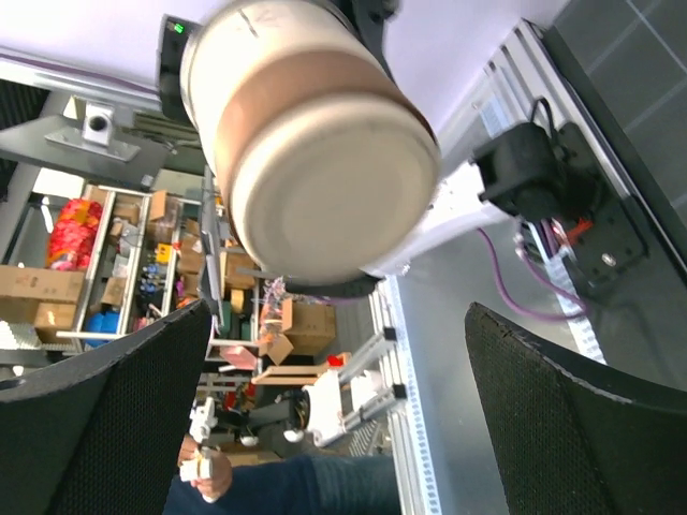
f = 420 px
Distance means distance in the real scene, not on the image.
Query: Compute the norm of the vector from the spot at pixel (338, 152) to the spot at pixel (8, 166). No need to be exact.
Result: 481 centimeters
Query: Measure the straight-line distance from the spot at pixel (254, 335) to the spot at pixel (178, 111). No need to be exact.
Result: 356 centimeters
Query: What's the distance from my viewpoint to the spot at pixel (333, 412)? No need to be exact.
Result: 99 centimeters
